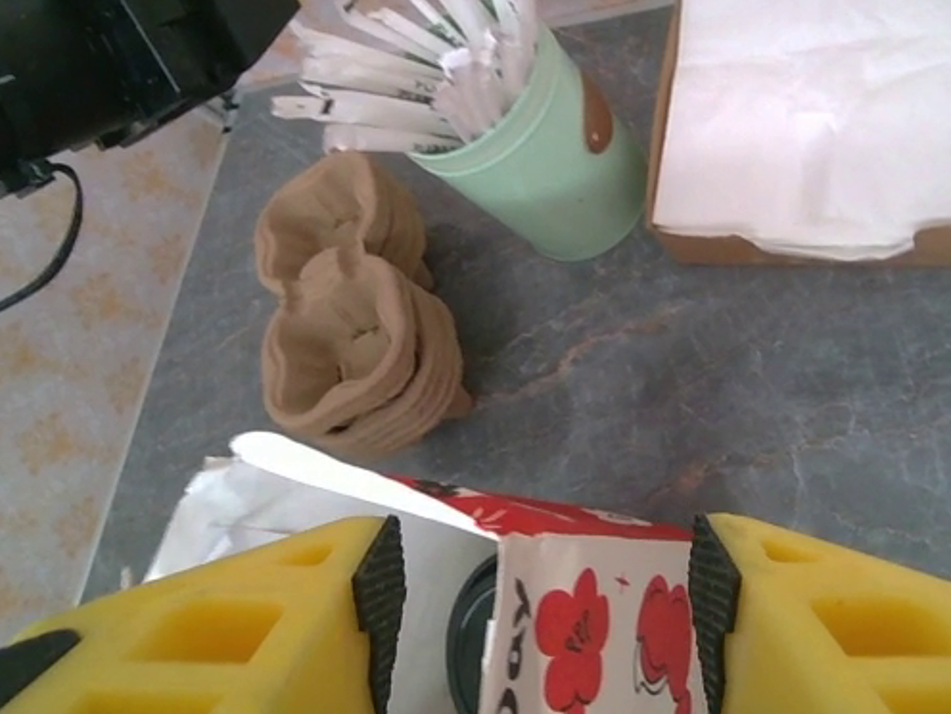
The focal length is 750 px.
Query: Which way is the white napkin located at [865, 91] from the fingertips, left or right, and how far?
Result: Roughly 18.0cm to the right for the white napkin.
Query: Which way is the green cup from the fingertips, left or right, and how far?
Result: Roughly 0.9cm to the left for the green cup.
Query: How far forward along the gripper's axis does the white napkin sit relative to the gripper's fingertips?
Result: It's 35.0cm.
